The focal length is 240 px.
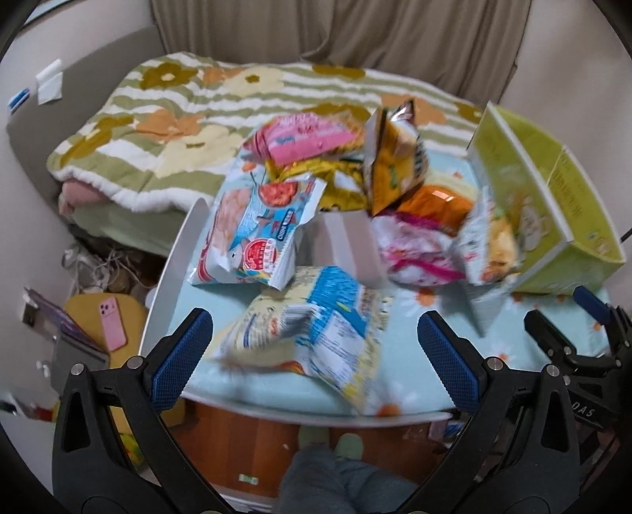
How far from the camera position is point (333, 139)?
0.984 ft

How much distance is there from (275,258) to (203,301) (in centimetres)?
11.4

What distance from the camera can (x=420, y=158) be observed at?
253 mm

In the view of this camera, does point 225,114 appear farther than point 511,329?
Yes

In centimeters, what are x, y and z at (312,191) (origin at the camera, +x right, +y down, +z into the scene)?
(-0.3, -4.3, 20.0)

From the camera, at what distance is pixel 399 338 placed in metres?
0.220

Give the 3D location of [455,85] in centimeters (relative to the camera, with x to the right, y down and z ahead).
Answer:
(82.7, -93.8, 104.3)

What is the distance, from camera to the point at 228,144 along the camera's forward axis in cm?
63.3

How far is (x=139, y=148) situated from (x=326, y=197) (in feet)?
2.169

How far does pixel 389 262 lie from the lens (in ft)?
0.766

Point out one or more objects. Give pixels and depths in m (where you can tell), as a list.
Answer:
- flowered striped blanket [177,118]: 0.725 m
- blue shrimp-cracker bag [257,233]: 0.181 m
- pink phone [113,324]
- pink bag [308,136]: 0.286 m

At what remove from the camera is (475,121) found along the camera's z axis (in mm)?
900

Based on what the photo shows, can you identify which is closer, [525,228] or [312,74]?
[525,228]

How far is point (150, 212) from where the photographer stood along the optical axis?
0.526 m

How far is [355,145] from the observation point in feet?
1.152

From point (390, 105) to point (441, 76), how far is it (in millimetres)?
607

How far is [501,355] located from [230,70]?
1497mm

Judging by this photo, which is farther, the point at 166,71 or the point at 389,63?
the point at 389,63
